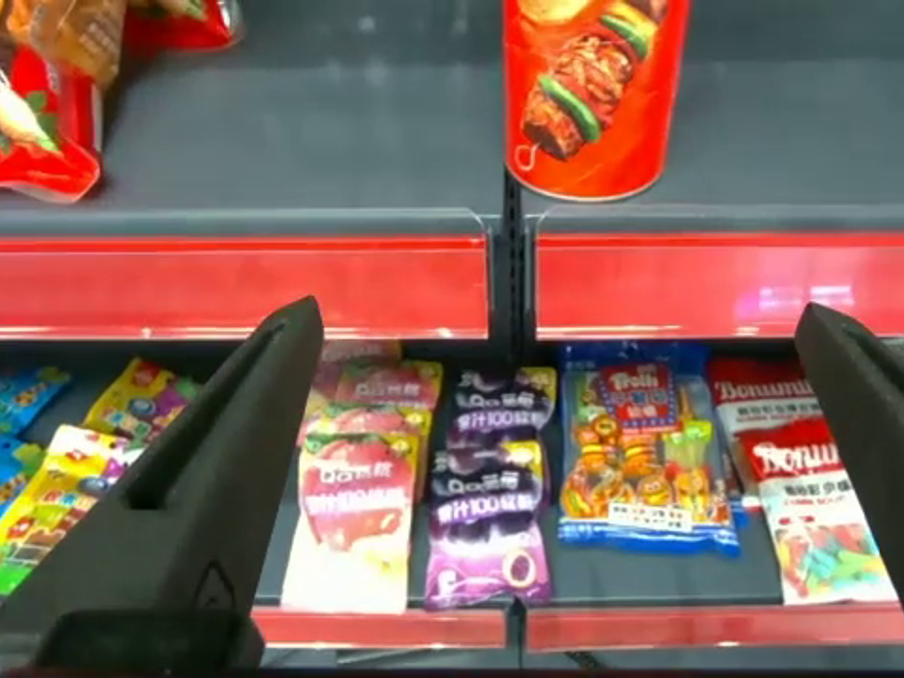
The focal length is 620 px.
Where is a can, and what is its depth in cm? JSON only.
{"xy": [596, 49], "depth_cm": 19.5}
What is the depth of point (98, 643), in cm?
6.1
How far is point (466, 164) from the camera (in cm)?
24.7
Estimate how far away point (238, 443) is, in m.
0.088
